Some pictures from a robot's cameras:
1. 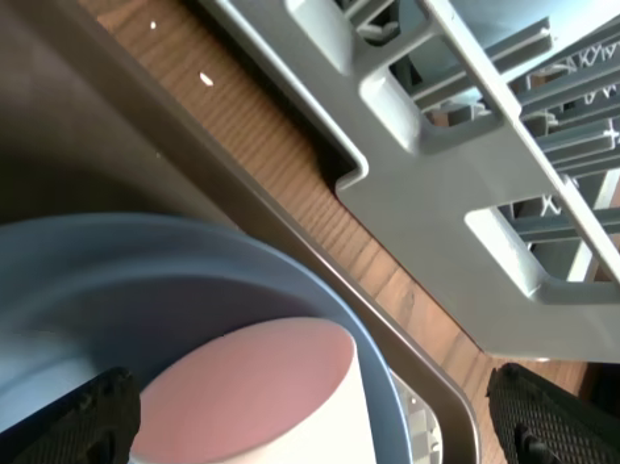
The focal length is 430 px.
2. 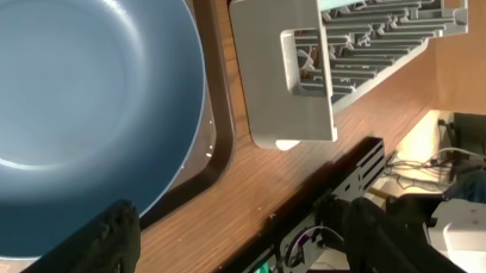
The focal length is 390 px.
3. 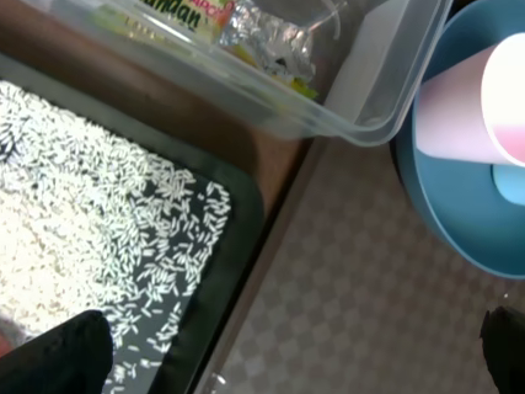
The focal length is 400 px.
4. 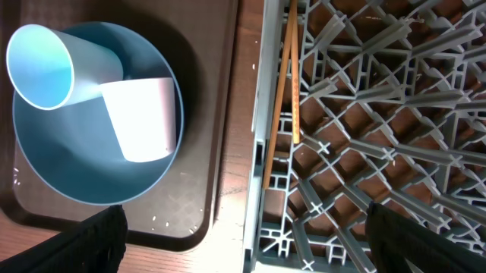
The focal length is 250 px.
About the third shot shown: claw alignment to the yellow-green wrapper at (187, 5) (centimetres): 6.3 to the left and 6.6 up
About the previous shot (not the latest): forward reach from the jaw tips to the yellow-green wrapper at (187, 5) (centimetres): 18.6
